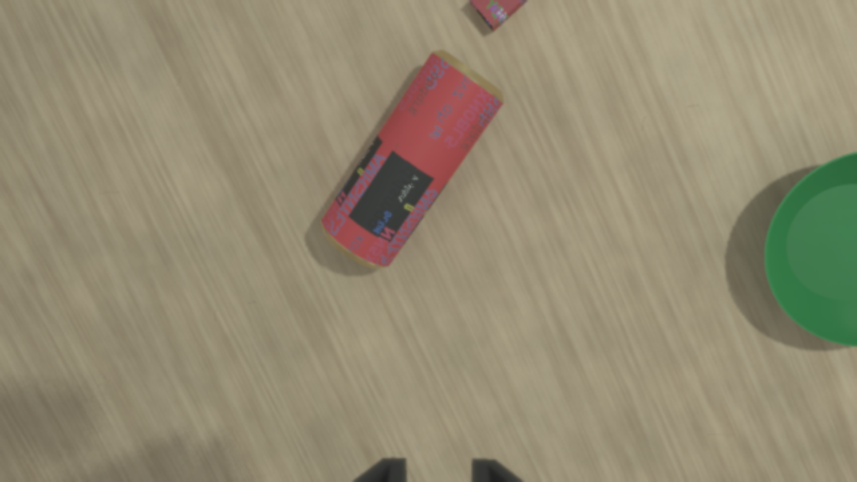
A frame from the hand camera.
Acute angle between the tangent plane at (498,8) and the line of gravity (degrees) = 89
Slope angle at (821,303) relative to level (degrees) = 44
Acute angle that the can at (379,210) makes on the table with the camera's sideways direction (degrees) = 55
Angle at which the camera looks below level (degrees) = 77
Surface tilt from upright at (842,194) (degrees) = 90
